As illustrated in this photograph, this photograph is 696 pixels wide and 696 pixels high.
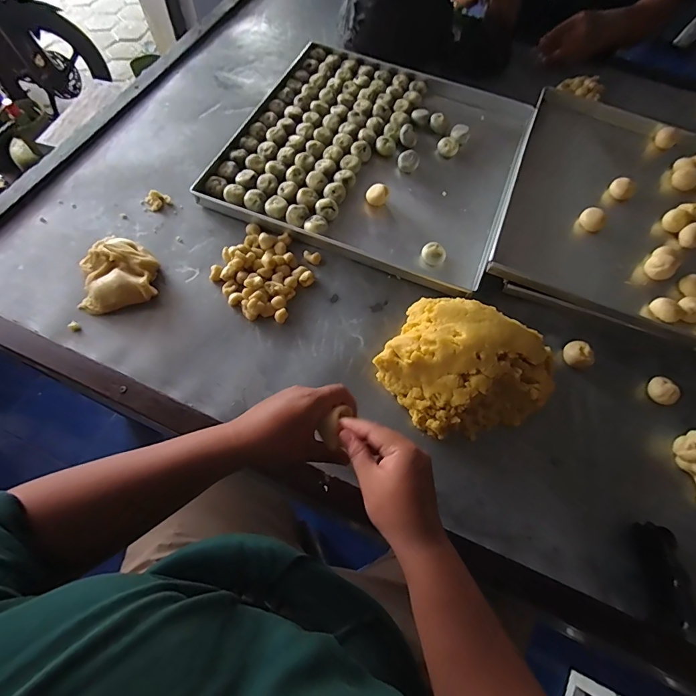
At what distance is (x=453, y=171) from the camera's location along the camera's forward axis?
0.761 metres

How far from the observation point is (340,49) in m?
0.860

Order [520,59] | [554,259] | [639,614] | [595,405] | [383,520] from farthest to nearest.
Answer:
1. [520,59]
2. [554,259]
3. [595,405]
4. [639,614]
5. [383,520]

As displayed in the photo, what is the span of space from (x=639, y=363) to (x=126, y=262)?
78.6 centimetres

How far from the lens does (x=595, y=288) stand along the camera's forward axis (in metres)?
0.620

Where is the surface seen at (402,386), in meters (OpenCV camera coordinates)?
(0.075, 0.053, 0.534)

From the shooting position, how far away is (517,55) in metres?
0.890

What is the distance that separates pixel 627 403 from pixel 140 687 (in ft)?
2.064

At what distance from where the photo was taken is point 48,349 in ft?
1.827

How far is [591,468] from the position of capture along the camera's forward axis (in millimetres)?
507

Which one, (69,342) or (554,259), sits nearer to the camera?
(69,342)

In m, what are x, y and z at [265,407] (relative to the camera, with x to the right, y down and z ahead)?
(-0.089, 0.064, 0.420)

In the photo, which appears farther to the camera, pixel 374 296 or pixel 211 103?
pixel 211 103

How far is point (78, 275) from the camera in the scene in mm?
600

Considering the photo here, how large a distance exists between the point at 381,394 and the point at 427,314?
0.432 feet

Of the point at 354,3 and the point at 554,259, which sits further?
the point at 354,3

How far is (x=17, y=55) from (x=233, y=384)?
199.3cm

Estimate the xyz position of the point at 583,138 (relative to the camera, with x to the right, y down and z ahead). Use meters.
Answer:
(0.473, -0.422, 0.783)

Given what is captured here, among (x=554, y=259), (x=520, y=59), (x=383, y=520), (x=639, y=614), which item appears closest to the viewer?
(x=383, y=520)

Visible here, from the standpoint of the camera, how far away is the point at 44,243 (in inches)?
25.12

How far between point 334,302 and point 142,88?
0.644 m

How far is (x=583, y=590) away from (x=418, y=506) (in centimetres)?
27.2

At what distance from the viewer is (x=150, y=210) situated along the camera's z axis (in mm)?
678
